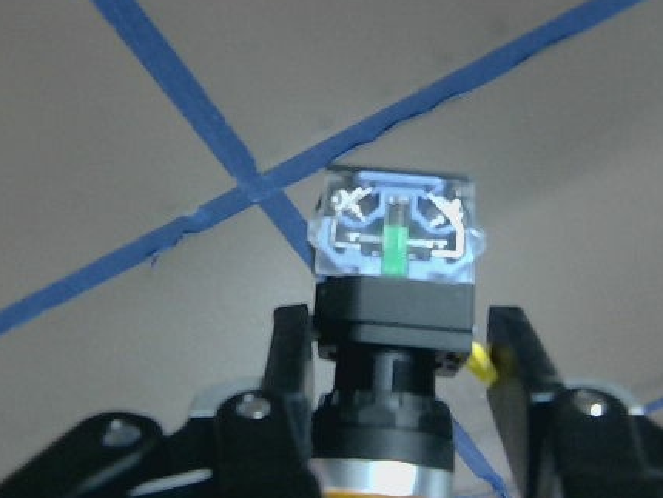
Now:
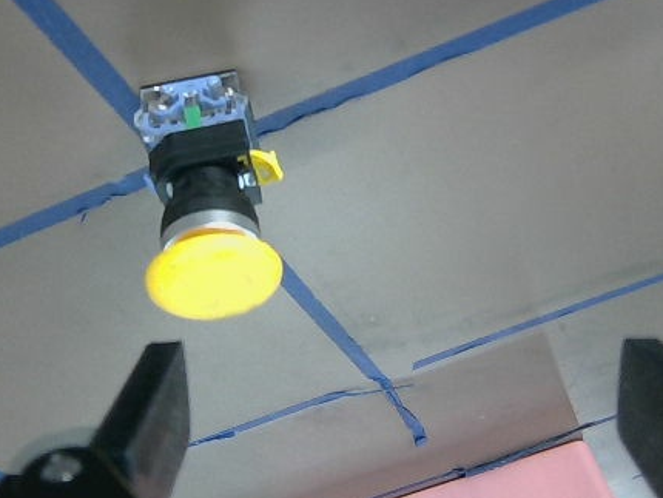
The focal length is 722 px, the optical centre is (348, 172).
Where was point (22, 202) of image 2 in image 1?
[87, 244]
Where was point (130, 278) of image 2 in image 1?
[203, 342]
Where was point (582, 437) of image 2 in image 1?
out of view
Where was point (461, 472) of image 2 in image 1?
out of view
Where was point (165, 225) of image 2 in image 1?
moved
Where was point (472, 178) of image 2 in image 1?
[588, 200]
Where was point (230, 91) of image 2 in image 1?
moved
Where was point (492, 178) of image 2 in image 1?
[611, 200]
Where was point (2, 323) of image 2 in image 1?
[65, 406]
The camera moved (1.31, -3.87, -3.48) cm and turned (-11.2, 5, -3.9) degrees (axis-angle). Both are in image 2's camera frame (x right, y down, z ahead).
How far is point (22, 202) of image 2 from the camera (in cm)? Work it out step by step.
Same point in image 1: (87, 244)
Lens distortion: small
Corrected for the turn = (87, 244) rotated by (11.2, -5, 3.9) degrees = (13, 82)
Disparity in y = 82 - 202 = -120 px
Pixels from centre = 82 - 172 = -90 px
Depth = (focal length × move down - pixels from centre × move ahead) / disparity = (722 × (-3.87) - (-90) × (-3.48)) / (-120) = (-2794.14 - 313.2) / (-120) = -3107.34 / (-120) = 25.9 cm
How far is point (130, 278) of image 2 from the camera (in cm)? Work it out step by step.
Same point in image 1: (203, 342)
Lens distortion: small
Corrected for the turn = (203, 342) rotated by (11.2, -5, 3.9) degrees = (134, 188)
Disparity in y = 188 - 278 = -90 px
Pixels from centre = 188 - 172 = 16 px
Depth = (focal length × move down - pixels from centre × move ahead) / disparity = (722 × (-3.87) - 16 × (-3.48)) / (-90) = (-2794.14 - (-55.68)) / (-90) = -2738.46 / (-90) = 30.4 cm
